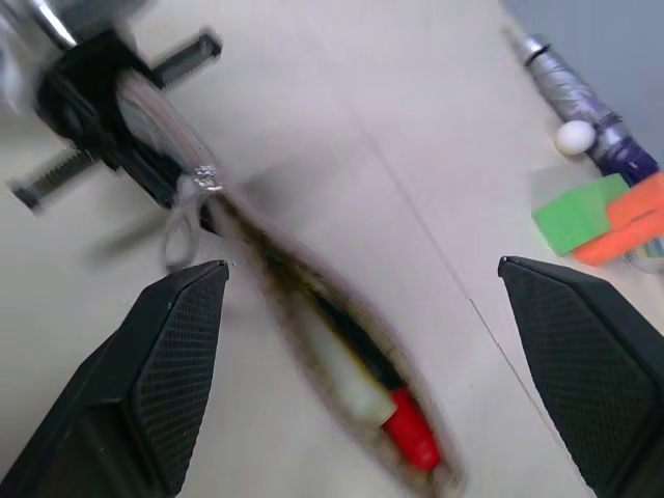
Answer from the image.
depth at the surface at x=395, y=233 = 0.355 m
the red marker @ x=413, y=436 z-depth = 0.236 m
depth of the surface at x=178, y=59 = 0.205 m
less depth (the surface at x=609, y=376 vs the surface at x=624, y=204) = The surface at x=609, y=376
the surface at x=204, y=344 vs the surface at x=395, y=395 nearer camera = The surface at x=204, y=344
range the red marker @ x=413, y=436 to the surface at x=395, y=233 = 0.169 m
